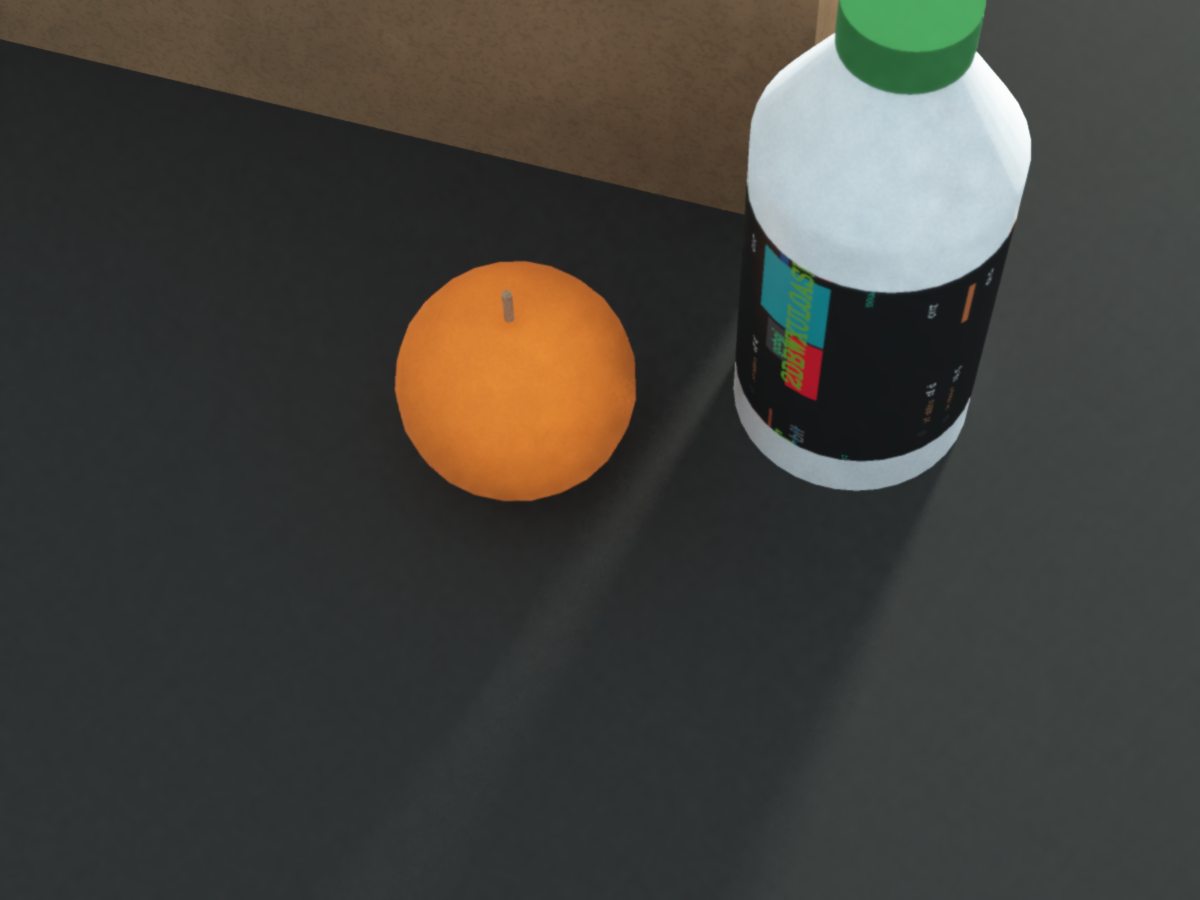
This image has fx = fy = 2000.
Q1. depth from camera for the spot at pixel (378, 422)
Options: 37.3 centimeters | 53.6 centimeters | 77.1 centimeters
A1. 53.6 centimeters

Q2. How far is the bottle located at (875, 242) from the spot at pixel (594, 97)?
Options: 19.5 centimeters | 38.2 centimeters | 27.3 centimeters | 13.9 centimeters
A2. 13.9 centimeters

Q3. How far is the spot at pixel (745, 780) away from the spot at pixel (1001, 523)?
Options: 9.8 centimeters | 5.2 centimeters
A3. 9.8 centimeters

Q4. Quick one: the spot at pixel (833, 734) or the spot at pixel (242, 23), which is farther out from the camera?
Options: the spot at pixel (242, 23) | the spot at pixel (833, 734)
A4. the spot at pixel (242, 23)

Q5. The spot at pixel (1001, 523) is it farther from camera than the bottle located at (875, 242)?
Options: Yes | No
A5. Yes

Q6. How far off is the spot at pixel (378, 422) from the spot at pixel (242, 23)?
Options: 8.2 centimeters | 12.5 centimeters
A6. 12.5 centimeters

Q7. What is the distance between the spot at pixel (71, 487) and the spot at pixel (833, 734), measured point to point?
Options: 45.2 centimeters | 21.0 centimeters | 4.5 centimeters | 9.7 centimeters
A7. 21.0 centimeters

